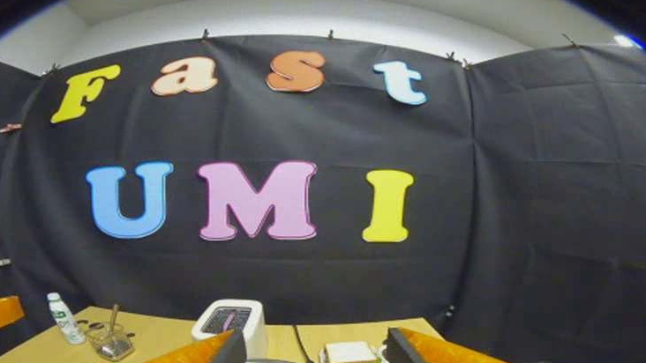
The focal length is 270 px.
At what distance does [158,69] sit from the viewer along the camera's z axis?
80.6cm

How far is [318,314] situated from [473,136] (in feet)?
3.19

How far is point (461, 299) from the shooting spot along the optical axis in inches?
33.44

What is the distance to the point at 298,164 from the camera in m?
0.83

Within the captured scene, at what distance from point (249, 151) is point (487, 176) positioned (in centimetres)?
84.3

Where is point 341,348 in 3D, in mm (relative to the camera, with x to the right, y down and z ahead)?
(47, 411, 479)

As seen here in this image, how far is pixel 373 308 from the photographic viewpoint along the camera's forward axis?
83.5 cm

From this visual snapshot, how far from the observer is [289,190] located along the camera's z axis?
2.704 ft

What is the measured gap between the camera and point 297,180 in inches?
32.63

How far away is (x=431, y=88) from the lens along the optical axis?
2.976 feet

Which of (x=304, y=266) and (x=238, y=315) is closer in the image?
(x=238, y=315)

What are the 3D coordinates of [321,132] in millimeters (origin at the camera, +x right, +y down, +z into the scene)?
(-3, -182, 850)

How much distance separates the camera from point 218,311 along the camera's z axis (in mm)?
521

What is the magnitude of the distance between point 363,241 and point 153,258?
0.73 meters

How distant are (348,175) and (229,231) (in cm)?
42.6

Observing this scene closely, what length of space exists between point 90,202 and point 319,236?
0.88 m

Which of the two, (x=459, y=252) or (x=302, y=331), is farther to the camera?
(x=459, y=252)

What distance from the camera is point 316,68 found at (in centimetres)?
86.7

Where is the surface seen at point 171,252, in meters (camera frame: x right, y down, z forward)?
(-0.517, 0.246, 0.773)

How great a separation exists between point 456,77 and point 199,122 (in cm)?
102.1

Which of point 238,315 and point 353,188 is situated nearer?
point 238,315
